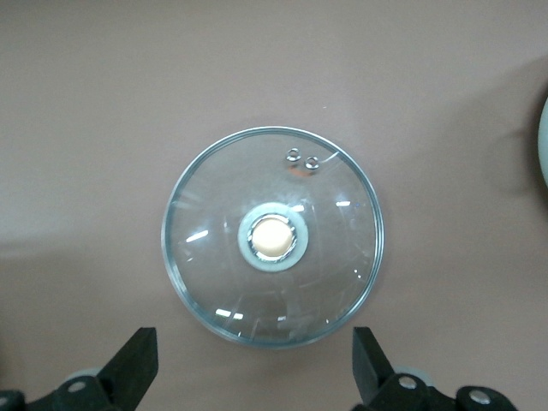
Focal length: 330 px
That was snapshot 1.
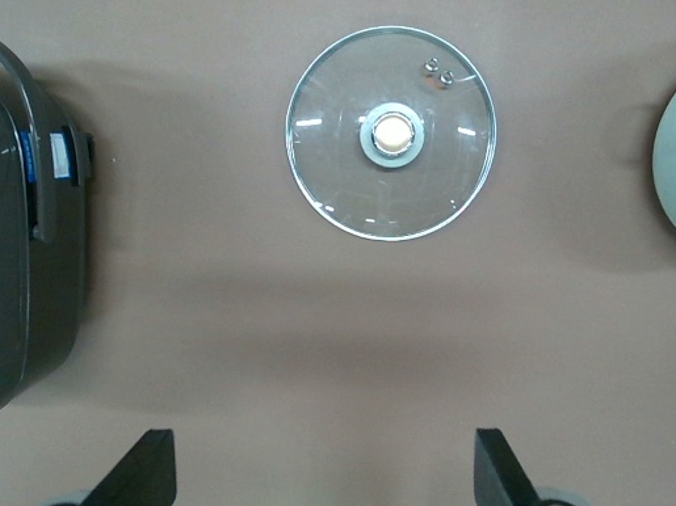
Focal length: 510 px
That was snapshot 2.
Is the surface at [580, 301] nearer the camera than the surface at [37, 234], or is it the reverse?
surface at [37, 234]

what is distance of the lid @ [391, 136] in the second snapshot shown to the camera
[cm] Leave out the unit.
54.8

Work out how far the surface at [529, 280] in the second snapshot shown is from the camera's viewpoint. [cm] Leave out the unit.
60.7

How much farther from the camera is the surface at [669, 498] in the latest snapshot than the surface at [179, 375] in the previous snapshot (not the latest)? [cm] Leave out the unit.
29.2

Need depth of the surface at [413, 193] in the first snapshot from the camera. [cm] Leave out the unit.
37.0

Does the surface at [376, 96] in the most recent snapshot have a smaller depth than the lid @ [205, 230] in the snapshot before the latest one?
nope

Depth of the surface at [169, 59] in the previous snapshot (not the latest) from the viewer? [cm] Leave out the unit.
37.2

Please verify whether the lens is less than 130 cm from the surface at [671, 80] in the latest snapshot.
yep

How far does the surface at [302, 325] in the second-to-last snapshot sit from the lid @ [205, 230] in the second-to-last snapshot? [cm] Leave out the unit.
15.0

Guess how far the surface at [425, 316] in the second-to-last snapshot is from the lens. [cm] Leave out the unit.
36.6

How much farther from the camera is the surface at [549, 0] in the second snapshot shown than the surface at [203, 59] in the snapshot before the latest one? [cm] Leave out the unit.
17.2

